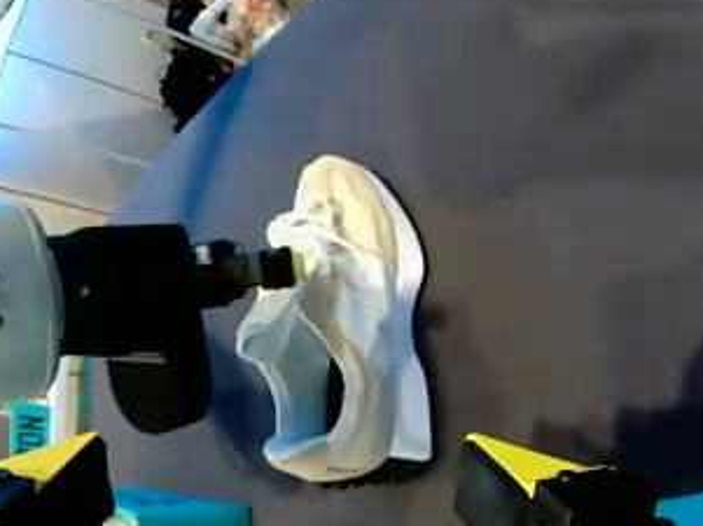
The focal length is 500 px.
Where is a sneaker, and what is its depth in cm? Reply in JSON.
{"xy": [351, 319], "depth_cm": 34.6}
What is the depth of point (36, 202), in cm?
218.4
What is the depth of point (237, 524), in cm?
49.9
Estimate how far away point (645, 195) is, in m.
0.256
